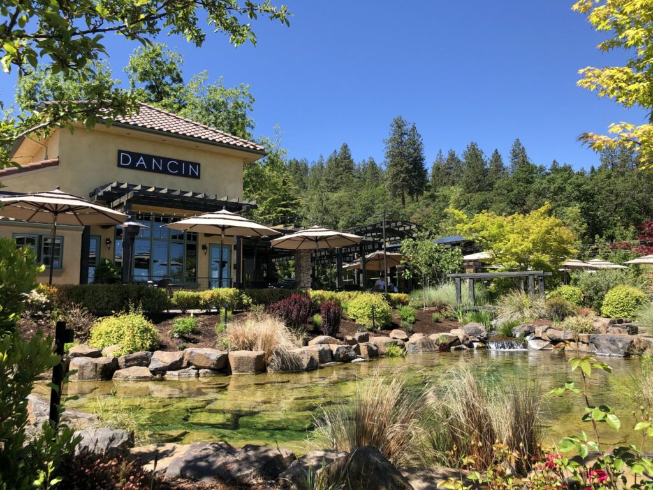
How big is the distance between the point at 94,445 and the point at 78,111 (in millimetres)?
2532

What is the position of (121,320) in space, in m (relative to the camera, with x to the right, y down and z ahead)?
(-3.81, 1.40, 7.78)

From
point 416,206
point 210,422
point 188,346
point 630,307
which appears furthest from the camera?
point 416,206

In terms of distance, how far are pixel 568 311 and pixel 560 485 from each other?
12.3 meters

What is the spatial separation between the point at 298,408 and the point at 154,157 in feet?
42.2

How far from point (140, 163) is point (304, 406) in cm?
1269

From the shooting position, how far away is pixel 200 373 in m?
7.23

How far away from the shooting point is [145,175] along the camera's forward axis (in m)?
15.1

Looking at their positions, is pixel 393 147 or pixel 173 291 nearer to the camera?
pixel 173 291

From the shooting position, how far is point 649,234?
2270cm

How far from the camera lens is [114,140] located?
14477 millimetres

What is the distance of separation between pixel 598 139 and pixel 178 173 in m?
13.4

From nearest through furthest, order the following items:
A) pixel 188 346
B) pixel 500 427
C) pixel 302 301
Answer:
pixel 500 427
pixel 188 346
pixel 302 301

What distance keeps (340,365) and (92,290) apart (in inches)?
222

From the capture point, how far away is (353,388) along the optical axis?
5906mm

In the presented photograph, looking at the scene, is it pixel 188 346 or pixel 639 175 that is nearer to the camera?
pixel 188 346

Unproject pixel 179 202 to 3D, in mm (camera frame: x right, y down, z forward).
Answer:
(-4842, -1397, 13797)

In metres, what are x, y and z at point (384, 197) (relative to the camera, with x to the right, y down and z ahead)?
(8.31, -6.84, 60.31)

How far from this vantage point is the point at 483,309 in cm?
1400

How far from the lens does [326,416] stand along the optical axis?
351cm

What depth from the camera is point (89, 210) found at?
1030 centimetres

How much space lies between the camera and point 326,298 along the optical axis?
1275 centimetres

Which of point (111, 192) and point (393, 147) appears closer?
point (111, 192)
